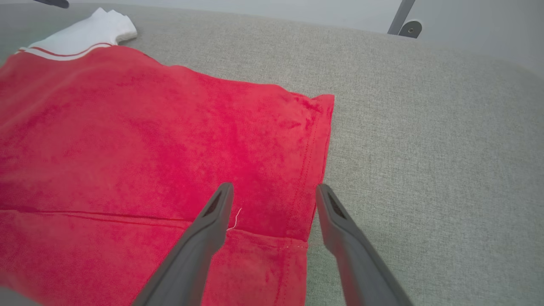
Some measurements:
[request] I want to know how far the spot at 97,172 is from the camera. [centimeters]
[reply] 18.9
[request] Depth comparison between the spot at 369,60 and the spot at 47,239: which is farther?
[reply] spot at 369,60
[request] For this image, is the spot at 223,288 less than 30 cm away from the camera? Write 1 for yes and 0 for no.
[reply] 1
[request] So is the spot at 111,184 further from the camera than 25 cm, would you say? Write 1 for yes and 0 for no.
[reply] 0
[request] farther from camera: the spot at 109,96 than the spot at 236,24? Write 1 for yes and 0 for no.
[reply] 0
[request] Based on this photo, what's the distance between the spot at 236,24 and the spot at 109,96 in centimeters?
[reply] 19.0
